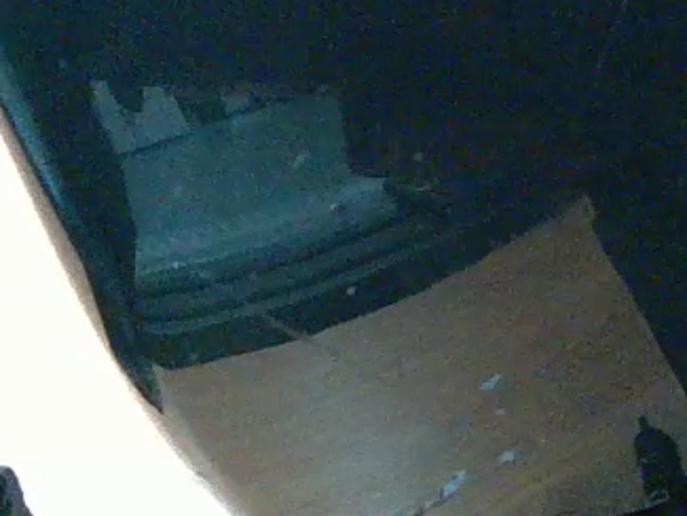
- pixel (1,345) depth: 17.5 centimeters.
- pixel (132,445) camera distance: 16.0 centimeters.
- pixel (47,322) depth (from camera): 17.4 centimeters.
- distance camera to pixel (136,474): 15.7 centimeters.
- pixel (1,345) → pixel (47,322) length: 1.1 centimeters.
